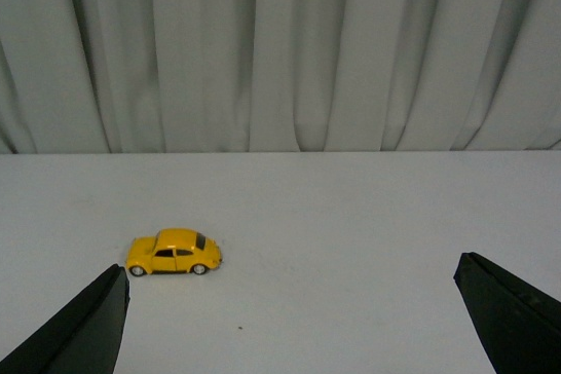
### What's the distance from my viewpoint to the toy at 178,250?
I'd say 43.3 centimetres.

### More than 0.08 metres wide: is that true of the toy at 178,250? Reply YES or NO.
NO

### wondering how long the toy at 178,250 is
Estimated 9.9 centimetres.

